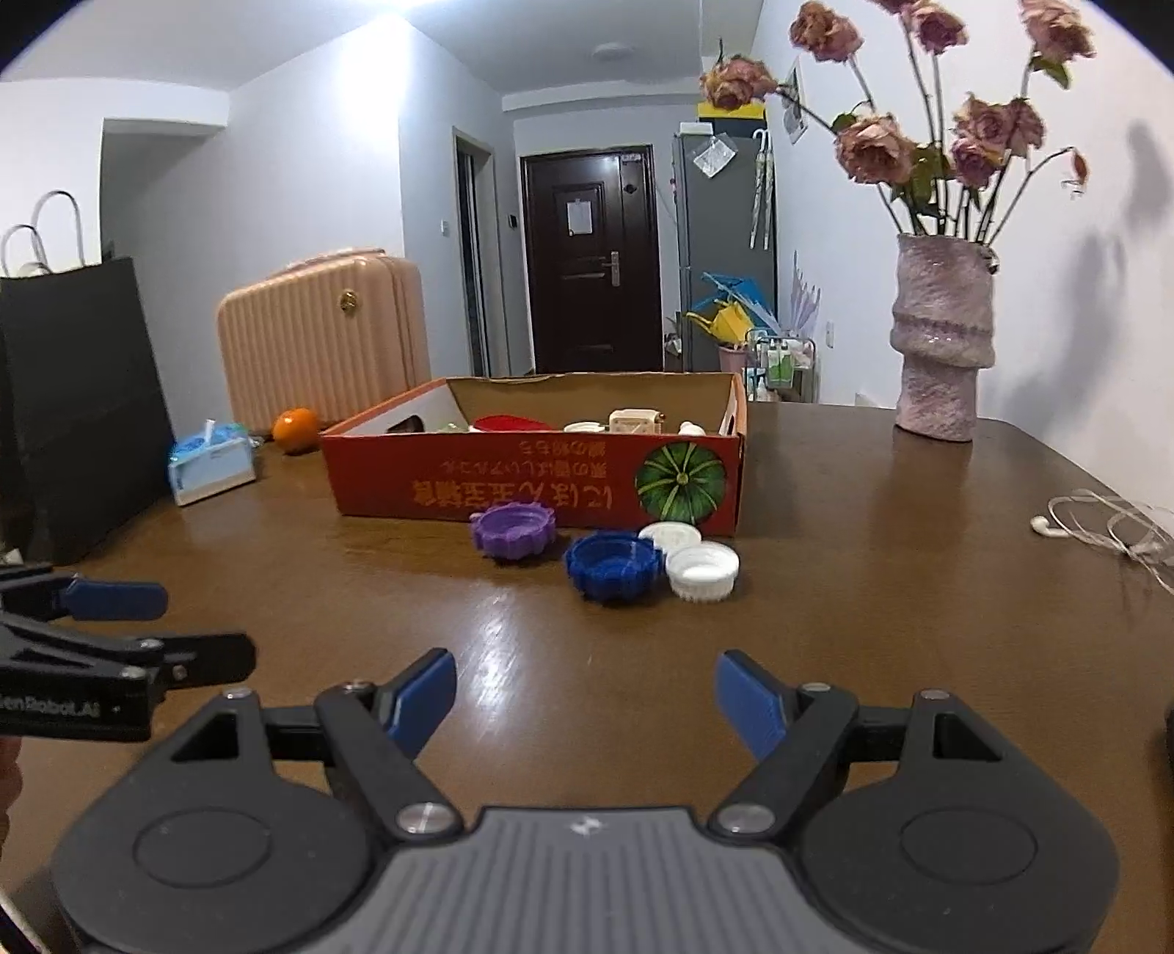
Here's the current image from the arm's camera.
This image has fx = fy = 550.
Input: What distance is there between the orange cardboard box at (536, 484) and the blue cap at (613, 565)? Answer in cm. Leave out the unit.
Output: 9
Input: width of the purple cap at (511, 531)? Answer in cm. Leave out the unit.
Output: 5
Input: Let me know the depth of the purple cap at (511, 531). Answer in cm. Leave out the unit.
Output: 34
Input: Depth of the orange cardboard box from the viewer? Answer in cm. Leave out the unit.
Output: 37
